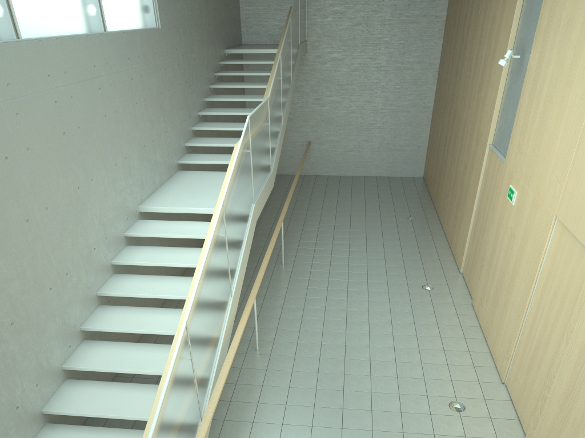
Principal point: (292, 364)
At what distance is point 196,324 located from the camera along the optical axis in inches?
159

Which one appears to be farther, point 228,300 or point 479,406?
point 479,406

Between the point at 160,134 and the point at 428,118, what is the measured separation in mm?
7912

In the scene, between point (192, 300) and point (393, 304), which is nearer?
point (192, 300)

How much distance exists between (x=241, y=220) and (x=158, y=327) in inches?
62.0

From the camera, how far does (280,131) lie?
8126 mm

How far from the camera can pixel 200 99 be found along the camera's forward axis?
8.71 meters

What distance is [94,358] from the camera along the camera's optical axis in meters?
4.93

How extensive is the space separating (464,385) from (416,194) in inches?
293

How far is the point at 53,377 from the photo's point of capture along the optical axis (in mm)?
4710

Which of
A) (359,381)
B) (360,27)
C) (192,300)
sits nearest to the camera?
(192,300)

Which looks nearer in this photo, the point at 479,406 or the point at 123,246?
the point at 479,406

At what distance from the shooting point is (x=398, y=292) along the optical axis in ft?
25.2

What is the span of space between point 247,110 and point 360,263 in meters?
3.46

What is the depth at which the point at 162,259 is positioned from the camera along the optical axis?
5751 millimetres

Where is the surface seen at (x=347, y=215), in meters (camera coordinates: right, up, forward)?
(1.21, 3.26, 10.63)

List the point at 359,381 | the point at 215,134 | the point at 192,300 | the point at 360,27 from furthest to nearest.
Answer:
the point at 360,27, the point at 215,134, the point at 359,381, the point at 192,300

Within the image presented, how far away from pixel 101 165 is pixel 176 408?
331 cm

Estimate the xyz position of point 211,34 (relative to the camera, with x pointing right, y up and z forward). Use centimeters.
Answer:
(-153, 624, 917)

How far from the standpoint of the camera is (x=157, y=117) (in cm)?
686

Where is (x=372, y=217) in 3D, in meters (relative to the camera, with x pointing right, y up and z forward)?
(1.73, 3.19, 10.52)

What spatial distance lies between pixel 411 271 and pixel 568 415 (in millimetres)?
4693

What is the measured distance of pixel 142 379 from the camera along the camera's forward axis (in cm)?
594
